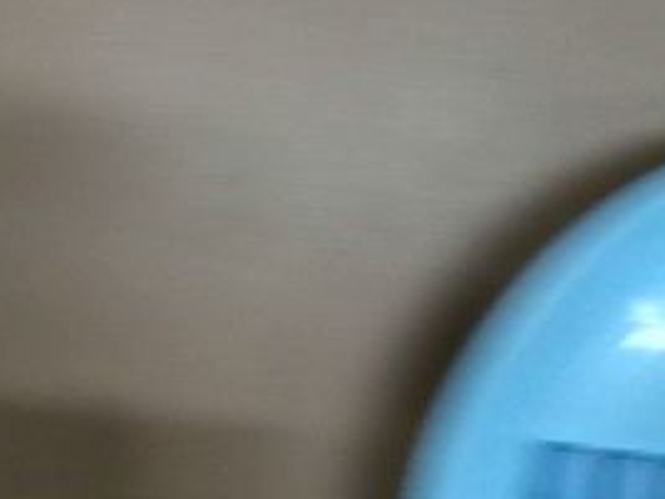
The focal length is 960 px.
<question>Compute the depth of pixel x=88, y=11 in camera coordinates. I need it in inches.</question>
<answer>8.0 in</answer>
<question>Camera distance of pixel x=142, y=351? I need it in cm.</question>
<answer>21.3 cm</answer>
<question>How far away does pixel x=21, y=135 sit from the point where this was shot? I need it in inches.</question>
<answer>7.9 in</answer>
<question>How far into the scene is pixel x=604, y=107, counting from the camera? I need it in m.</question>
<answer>0.234 m</answer>
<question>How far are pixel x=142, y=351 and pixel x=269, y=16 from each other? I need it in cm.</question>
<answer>8.0 cm</answer>
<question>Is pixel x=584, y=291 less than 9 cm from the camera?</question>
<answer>No</answer>
